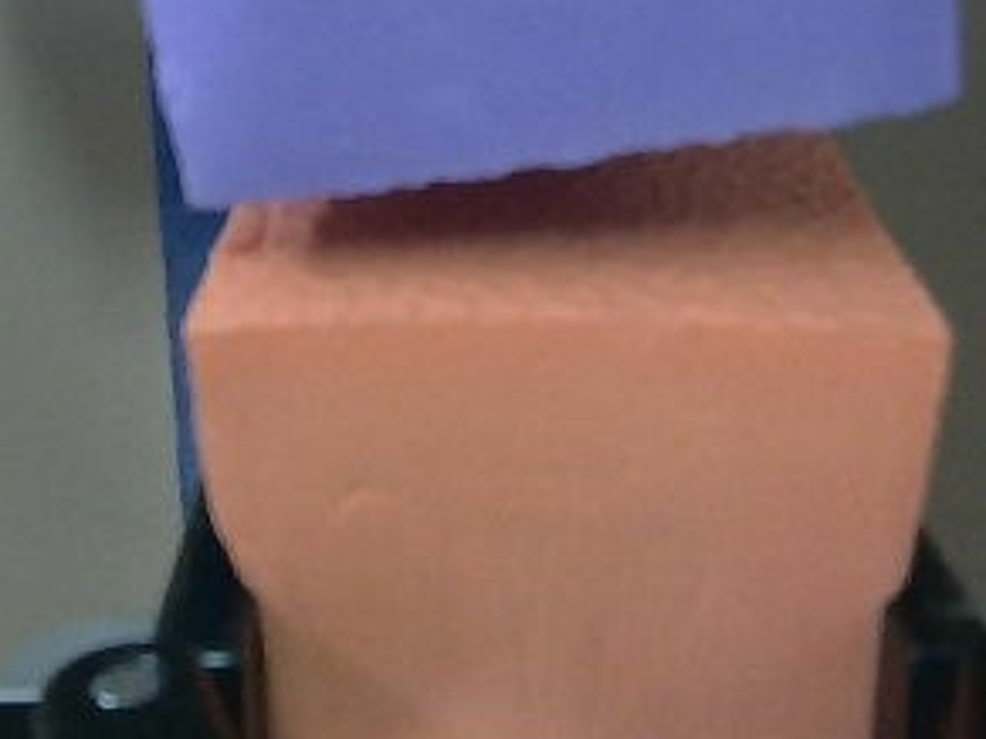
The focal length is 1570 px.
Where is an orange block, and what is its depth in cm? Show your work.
Position in the image: (564, 445)
Endpoints: (232, 549), (909, 549)
Apparent size = 909 - 232 = 677 px
Physical size ≈ 5.1 cm
Depth = focal length * physical size / apparent size = 1570 * 5.1 / 677 = 11.8 cm
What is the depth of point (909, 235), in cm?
17.2
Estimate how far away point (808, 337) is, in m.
0.112
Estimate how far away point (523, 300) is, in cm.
11.5
